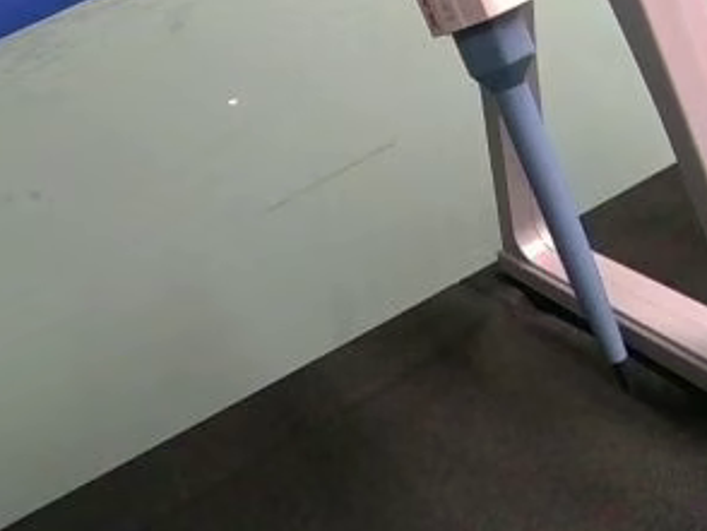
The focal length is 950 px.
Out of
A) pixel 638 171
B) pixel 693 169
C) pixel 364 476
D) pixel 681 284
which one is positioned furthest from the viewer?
pixel 638 171

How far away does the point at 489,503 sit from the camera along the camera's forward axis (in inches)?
13.18

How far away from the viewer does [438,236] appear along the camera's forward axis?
0.82 metres

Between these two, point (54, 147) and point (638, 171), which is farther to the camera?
point (638, 171)

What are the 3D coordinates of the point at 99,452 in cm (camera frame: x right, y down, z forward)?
(-20.5, 15.1, 75.6)

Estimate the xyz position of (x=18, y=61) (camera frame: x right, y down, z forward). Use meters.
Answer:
(-0.229, -0.140, 0.624)

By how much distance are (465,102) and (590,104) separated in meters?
0.13

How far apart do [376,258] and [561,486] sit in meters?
0.48

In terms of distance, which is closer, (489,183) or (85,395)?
(85,395)

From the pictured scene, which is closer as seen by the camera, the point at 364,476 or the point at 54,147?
the point at 364,476

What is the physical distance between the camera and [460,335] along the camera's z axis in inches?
16.65

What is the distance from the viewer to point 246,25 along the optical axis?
2.248 feet

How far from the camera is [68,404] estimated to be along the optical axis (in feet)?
2.39

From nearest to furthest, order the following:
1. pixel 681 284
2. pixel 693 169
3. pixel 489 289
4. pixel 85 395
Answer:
pixel 693 169, pixel 681 284, pixel 489 289, pixel 85 395

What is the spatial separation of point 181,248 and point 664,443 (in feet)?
1.53

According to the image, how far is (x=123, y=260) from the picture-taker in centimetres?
70.7

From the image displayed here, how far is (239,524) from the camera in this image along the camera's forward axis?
0.37m

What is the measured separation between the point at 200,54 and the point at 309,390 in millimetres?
339

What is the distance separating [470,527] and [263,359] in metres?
0.48

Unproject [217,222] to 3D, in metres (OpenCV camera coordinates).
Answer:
(-0.106, -0.034, 0.730)

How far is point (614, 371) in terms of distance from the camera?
36.8cm

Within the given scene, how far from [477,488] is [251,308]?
44.8 centimetres

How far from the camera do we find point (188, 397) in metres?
0.77
